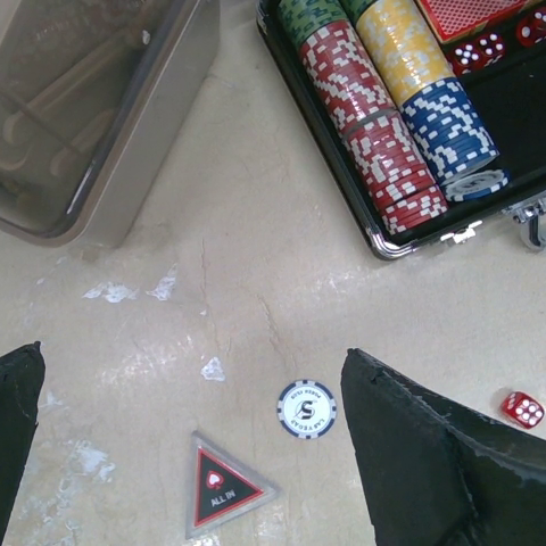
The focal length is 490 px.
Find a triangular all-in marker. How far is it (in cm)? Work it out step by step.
Pixel: (233, 489)
Edges: (191, 485), (277, 491)
Size in pixels = sqrt((277 - 191)^2 + (491 - 485)^2) = 86 px
True size: about 5.9 cm
Distance from the camera = focal length * true size / size in pixels = 490 * 5.9 / 86 = 33.6 cm
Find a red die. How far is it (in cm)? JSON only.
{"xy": [521, 408], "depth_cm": 31.0}
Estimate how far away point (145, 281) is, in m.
0.361
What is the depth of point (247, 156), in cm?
36.2
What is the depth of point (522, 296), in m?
0.331
